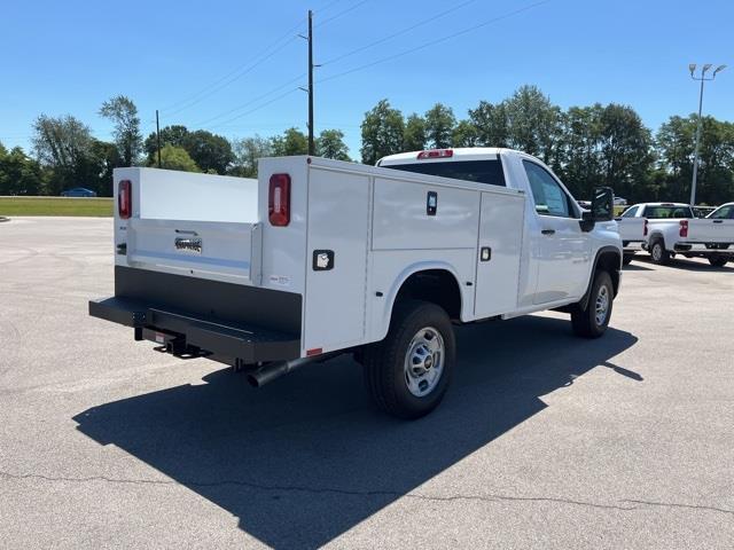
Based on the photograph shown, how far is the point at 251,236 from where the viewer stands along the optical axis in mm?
3729

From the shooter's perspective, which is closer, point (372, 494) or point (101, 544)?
point (101, 544)

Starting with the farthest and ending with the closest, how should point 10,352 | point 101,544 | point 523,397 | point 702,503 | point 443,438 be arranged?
point 10,352, point 523,397, point 443,438, point 702,503, point 101,544

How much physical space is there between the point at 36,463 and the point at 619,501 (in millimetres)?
3552

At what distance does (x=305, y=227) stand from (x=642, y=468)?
2.69 metres

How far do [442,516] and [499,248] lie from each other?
2.68 metres

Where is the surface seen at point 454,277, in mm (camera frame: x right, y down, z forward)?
(704, 23, 4797)

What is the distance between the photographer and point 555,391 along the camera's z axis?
18.1 feet

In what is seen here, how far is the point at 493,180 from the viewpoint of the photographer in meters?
5.96

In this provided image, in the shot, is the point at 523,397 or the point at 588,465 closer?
the point at 588,465

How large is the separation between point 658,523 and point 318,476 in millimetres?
1937

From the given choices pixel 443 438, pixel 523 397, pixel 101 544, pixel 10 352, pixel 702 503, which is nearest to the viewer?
pixel 101 544

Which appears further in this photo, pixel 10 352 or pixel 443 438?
pixel 10 352

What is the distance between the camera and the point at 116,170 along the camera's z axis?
492cm

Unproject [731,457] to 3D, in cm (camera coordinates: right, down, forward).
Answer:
(251, 126, 412)

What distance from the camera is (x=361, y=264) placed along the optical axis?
3.91 meters

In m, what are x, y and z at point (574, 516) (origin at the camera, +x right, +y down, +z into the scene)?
(1.14, 1.32, 3.28)

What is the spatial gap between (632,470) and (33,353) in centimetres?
578

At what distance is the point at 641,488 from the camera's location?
11.9 ft

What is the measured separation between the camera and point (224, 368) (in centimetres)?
600

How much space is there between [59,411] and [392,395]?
2608mm

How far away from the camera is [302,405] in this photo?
5.00 metres

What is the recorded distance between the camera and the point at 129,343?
6.91m
